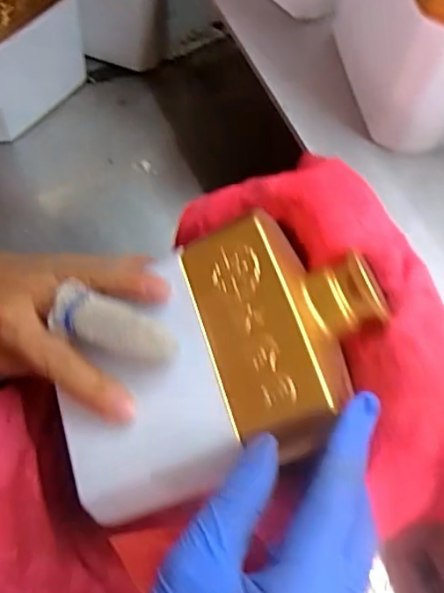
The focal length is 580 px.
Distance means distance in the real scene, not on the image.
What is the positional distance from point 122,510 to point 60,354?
8.0 cm

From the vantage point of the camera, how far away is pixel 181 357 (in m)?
0.272

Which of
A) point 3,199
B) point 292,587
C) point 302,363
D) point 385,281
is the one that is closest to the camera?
point 292,587

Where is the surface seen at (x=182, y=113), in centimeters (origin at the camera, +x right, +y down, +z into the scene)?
(-3.8, -17.7, 54.9)

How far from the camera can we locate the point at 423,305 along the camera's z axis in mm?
271

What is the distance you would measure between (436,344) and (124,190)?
287 millimetres

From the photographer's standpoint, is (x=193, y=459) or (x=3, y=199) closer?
(x=193, y=459)

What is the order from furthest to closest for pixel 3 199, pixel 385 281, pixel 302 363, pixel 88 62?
pixel 88 62 > pixel 3 199 > pixel 385 281 > pixel 302 363

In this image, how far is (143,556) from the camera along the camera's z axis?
0.830 ft

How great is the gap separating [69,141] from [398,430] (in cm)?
36.0

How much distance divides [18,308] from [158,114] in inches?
10.58

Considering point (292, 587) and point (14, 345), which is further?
point (14, 345)

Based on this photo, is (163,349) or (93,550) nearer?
(163,349)

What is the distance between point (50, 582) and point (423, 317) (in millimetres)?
228

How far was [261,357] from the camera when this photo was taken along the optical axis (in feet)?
0.845

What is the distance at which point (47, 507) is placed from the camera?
313 millimetres

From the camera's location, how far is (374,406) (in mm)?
250

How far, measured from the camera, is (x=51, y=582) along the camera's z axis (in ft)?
0.992

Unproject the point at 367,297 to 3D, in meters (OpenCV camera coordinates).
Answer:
(0.065, 0.000, 0.264)

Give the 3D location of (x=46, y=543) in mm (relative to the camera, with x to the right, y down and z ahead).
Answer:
(-92, 128, 306)

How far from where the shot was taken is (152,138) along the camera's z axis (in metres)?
0.485

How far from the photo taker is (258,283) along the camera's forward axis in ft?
0.876

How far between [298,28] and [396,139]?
0.116 metres
